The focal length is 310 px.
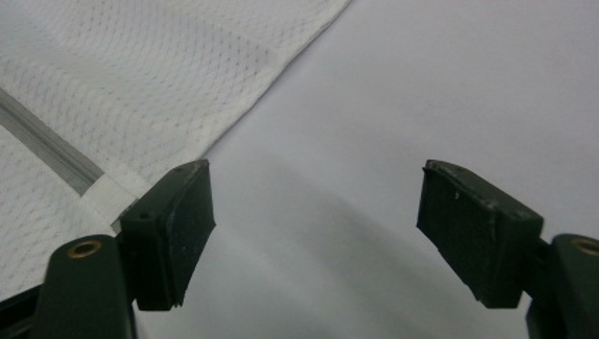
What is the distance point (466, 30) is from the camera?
0.587 feet

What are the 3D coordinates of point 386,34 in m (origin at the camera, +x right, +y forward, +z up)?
(0.052, 0.182, 0.080)

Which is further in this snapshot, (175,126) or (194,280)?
(175,126)

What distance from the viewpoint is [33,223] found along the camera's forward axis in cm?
14.4

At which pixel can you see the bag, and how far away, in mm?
[140,78], 181 mm

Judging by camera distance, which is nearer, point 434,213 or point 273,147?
point 434,213

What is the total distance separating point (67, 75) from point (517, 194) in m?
0.250

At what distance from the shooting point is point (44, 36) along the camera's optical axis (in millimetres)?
204

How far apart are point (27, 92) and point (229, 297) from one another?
173 mm

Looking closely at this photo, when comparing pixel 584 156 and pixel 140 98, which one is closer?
pixel 584 156

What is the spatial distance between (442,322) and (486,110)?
10.3cm

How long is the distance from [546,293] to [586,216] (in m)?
0.095

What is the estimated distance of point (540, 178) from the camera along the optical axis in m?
0.135

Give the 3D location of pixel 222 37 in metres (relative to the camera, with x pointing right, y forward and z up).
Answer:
(-0.046, 0.186, 0.080)

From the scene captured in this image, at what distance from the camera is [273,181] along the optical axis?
145mm

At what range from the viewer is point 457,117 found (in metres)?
0.153

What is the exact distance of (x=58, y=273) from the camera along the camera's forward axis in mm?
57

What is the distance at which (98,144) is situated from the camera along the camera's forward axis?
161mm
